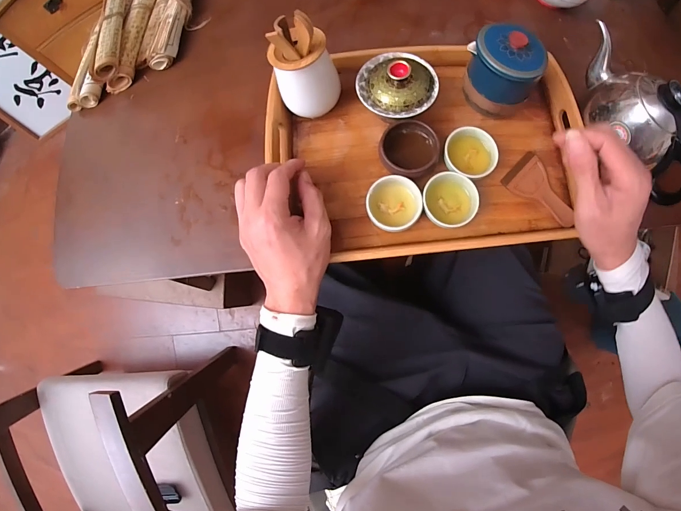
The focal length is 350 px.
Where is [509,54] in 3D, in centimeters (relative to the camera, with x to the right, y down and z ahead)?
(15.3, -19.7, 26.9)

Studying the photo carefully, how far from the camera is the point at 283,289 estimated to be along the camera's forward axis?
1.047 ft

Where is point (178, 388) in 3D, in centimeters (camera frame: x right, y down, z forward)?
(-36.9, 28.4, 68.3)

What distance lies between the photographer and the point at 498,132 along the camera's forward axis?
37.4 centimetres

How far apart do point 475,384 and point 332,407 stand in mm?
189

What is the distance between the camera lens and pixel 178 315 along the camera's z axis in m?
1.07

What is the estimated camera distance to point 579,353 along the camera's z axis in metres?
0.84

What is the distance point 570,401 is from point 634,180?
40.4cm

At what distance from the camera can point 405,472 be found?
0.992 ft

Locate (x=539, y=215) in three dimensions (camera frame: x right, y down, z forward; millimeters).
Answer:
(224, -48, 354)

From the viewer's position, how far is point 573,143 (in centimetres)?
21.3

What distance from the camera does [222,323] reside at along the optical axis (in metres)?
1.08

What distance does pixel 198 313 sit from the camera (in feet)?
3.56

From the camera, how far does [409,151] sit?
14.78 inches
